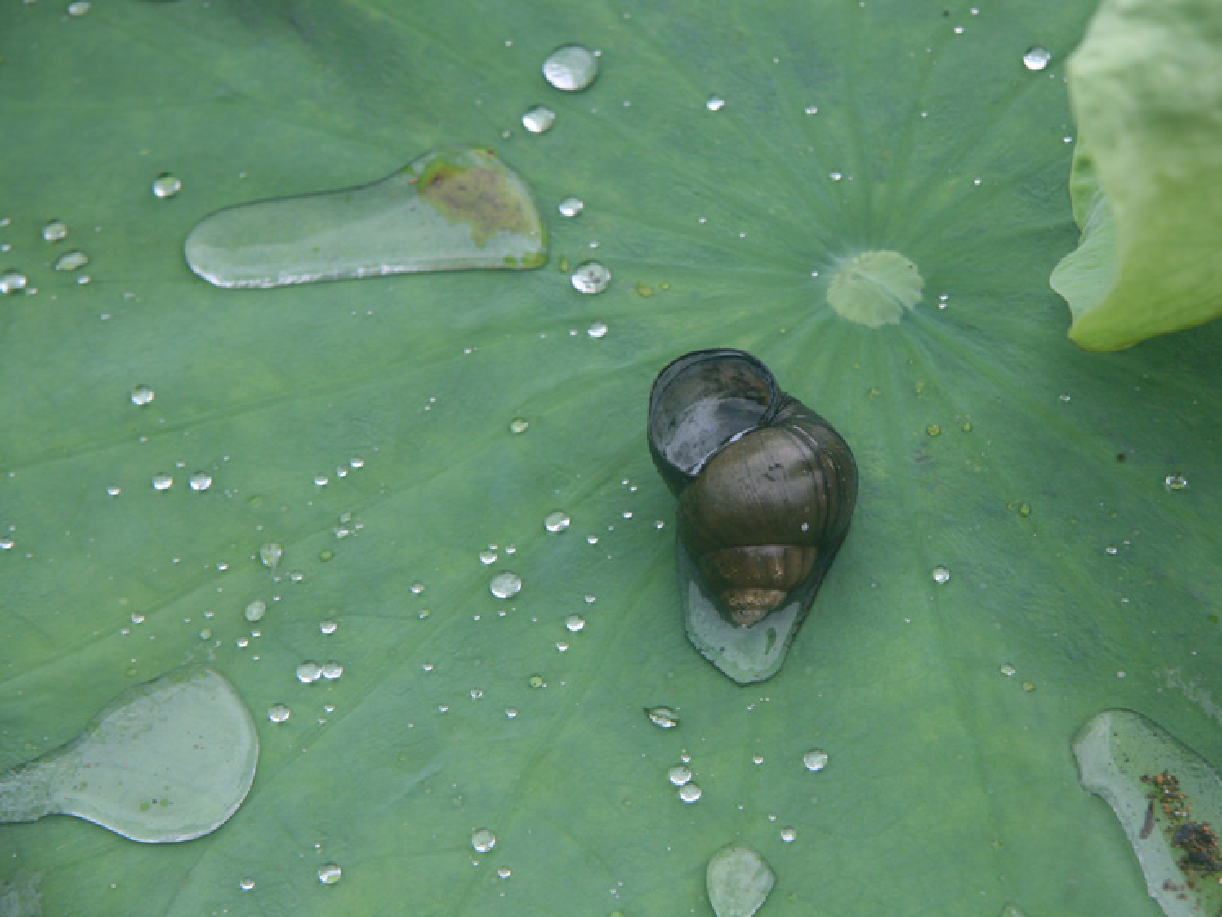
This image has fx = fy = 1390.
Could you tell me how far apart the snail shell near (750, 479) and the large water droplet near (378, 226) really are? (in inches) 3.6
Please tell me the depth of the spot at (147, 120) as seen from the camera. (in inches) 10.7
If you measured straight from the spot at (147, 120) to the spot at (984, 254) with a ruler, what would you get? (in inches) 6.5
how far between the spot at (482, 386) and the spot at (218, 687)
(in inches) 2.8
